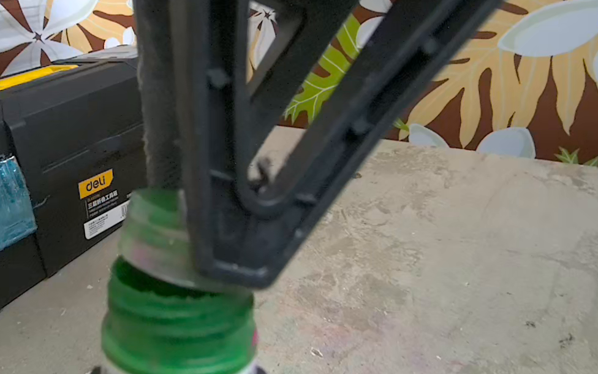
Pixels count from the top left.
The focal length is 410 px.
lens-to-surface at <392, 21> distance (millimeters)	75
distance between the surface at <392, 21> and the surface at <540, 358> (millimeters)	347
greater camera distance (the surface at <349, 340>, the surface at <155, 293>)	surface at <349, 340>
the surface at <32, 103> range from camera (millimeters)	345
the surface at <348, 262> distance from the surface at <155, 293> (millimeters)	381
